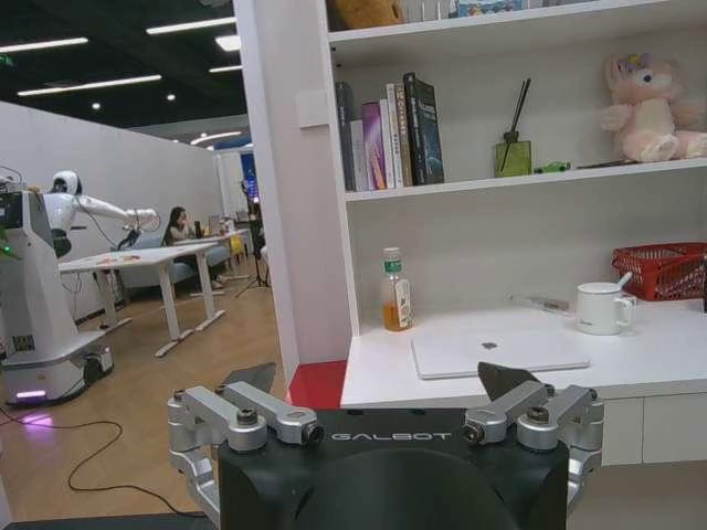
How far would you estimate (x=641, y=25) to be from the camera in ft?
3.342

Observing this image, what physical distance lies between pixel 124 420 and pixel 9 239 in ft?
3.941

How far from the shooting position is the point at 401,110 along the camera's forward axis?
97.6 cm

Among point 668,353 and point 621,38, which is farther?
point 621,38

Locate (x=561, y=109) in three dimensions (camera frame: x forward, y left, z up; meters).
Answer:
(1.137, -0.542, 0.426)

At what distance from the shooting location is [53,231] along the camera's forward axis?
9.037 ft

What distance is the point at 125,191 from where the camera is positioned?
17.079ft

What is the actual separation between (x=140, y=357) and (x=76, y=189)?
1370 millimetres

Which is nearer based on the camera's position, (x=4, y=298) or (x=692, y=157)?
(x=692, y=157)

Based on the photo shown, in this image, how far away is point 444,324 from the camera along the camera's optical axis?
1067 millimetres

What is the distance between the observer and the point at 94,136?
15.810 feet

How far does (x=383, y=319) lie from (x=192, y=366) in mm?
2266

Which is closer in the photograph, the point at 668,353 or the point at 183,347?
the point at 668,353

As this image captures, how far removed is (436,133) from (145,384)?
2506mm

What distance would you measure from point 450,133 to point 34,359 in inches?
107.00

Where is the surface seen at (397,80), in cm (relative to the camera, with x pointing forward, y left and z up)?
(111.2, -10.6, 49.1)

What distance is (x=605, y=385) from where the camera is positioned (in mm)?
691

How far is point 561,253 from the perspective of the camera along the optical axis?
3.964 ft

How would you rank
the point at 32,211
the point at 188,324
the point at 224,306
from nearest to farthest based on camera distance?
1. the point at 32,211
2. the point at 188,324
3. the point at 224,306

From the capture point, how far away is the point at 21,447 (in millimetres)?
2166

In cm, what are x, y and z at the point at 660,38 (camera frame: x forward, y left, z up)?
(109.1, -76.8, 59.0)

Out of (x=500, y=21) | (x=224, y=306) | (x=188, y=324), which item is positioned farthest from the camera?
(x=224, y=306)

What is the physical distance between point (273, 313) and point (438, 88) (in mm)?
2832
